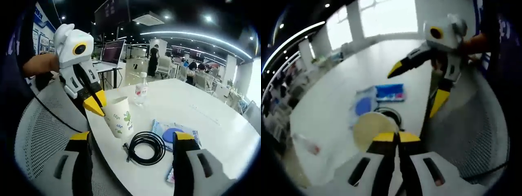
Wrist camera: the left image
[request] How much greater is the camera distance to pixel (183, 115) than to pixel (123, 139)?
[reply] Pixel (183, 115) sits 13.3 cm further back.
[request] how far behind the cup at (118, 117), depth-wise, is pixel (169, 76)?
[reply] My estimate is 292.2 cm.
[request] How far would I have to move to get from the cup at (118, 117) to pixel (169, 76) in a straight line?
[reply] 337.0 cm
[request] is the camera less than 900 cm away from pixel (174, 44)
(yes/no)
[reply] Yes.
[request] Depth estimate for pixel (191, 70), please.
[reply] The camera is 193.0 cm from pixel (191, 70).
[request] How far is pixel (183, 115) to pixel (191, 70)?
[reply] Approximately 223.4 cm.
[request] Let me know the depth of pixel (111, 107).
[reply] Roughly 15.7 cm from the viewpoint.
